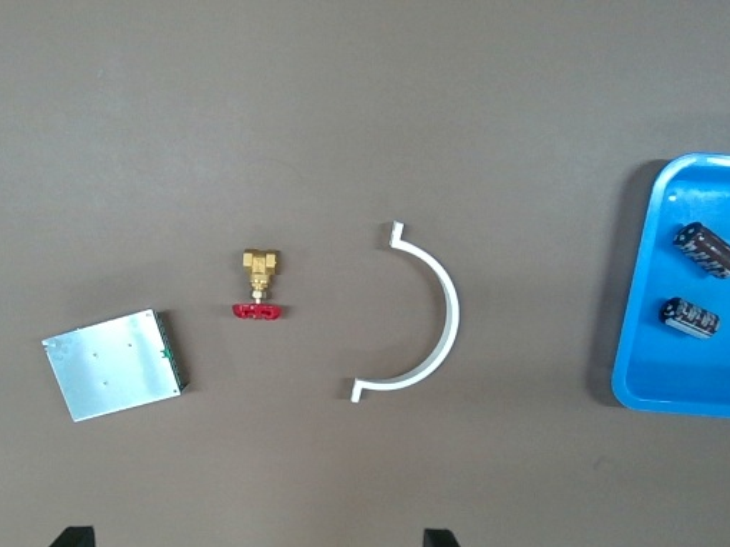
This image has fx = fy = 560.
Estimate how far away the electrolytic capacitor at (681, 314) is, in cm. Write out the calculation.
Real size ≈ 5.8 cm
Opposite edges: (663, 306), (715, 330)
Apparent size = √((715 - 663)² + (330 - 306)²) = 57 px
Depth = focal length × real size / apparent size = 560 × 5.8 / 57 = 57.0 cm
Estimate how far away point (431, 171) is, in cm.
57.4
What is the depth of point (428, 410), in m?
0.64
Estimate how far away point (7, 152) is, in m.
0.59
